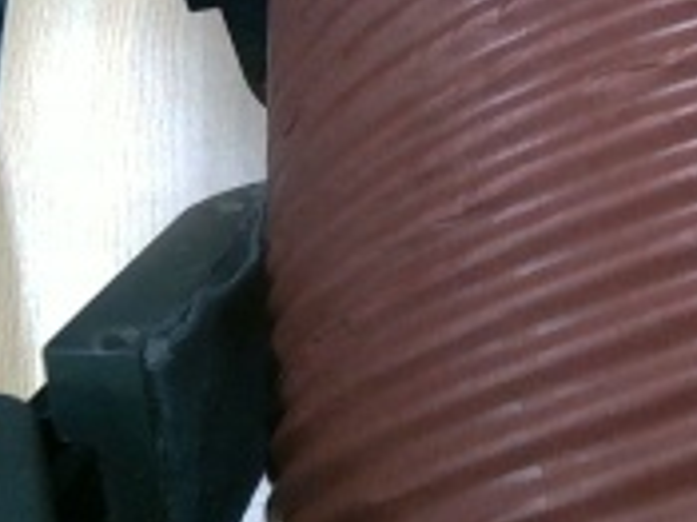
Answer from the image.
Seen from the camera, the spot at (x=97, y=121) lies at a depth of 22.1 cm.
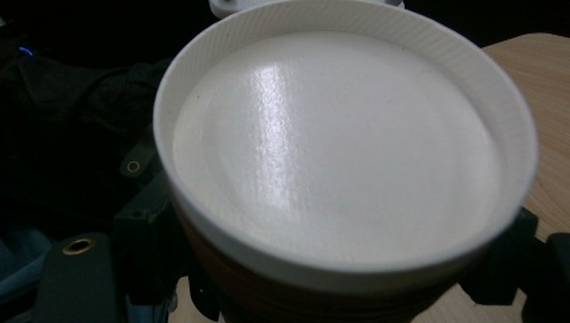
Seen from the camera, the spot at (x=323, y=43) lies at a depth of 9.3 cm.
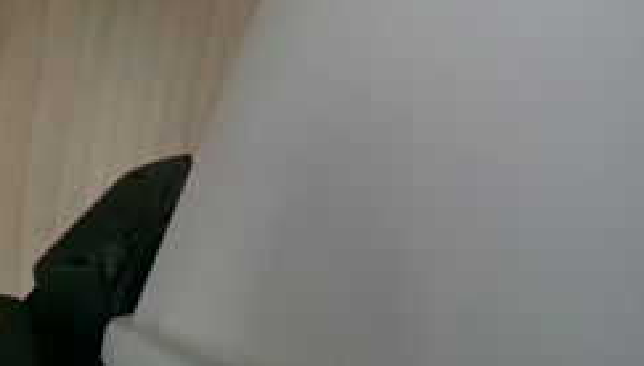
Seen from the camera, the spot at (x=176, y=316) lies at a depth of 6.1 cm.
